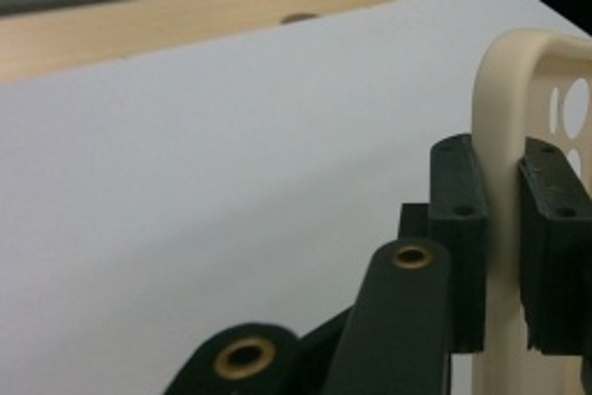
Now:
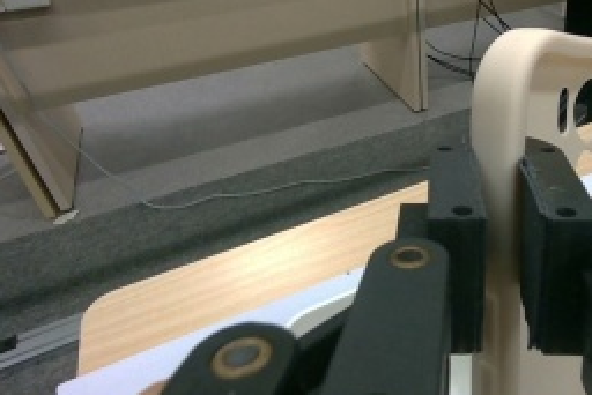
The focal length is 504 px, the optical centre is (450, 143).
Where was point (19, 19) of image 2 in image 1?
out of view
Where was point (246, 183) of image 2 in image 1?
out of view
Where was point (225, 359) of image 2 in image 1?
on the gripper
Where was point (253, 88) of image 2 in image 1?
out of view
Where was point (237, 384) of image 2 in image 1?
on the gripper
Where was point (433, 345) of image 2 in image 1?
on the gripper
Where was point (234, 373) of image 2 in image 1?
on the gripper
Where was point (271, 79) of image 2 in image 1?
out of view
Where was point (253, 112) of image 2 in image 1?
out of view
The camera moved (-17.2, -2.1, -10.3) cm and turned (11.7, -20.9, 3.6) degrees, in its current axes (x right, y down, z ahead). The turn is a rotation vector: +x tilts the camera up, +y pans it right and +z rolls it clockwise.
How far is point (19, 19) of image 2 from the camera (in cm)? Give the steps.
In image 1: out of view, so can't triangulate
Depth ≈ 124.7 cm
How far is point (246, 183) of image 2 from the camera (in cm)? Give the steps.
In image 1: out of view, so can't triangulate
Depth ≈ 162.1 cm
